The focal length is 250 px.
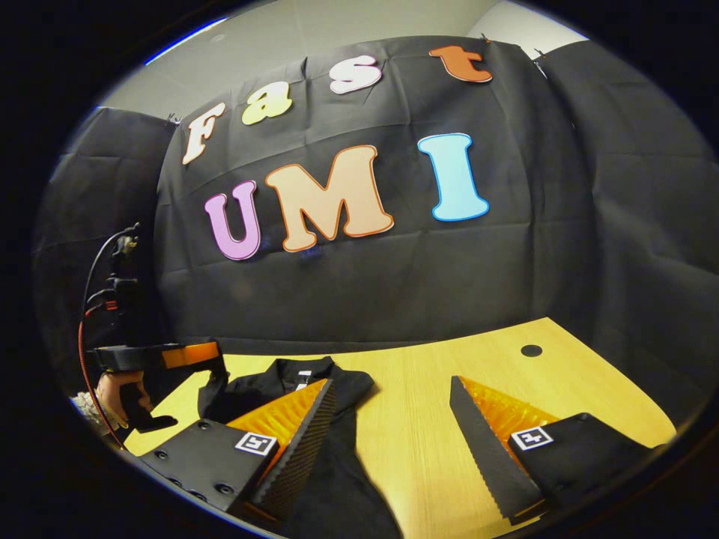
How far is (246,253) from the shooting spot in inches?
31.77

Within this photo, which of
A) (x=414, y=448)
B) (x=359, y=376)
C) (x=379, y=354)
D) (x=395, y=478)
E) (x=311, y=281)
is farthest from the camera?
(x=311, y=281)

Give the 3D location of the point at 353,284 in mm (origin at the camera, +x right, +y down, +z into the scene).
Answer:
(-19, 51, 743)

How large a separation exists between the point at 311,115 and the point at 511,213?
728 millimetres

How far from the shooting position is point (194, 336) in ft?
3.151

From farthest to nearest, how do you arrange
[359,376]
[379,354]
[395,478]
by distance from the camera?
1. [379,354]
2. [359,376]
3. [395,478]

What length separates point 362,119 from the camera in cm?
64.4

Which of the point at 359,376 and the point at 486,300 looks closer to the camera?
the point at 359,376

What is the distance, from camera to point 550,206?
564 mm

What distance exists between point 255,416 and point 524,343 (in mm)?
616

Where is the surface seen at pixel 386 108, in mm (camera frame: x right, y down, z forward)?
(66, -583, 621)

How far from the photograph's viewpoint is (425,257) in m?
0.681

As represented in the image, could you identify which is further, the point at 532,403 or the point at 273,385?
the point at 273,385

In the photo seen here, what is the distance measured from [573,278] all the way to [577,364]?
15.74 inches

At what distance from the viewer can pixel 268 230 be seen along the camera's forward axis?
30.45 inches

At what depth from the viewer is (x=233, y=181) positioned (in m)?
0.771

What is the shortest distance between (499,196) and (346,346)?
2.359 ft

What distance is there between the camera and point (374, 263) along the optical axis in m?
0.717

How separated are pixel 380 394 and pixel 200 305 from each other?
891 millimetres

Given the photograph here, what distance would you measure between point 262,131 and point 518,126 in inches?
33.90

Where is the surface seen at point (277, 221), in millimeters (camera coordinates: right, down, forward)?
(-266, -181, 760)

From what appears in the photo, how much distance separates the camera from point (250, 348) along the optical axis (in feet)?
2.904

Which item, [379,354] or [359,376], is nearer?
[359,376]
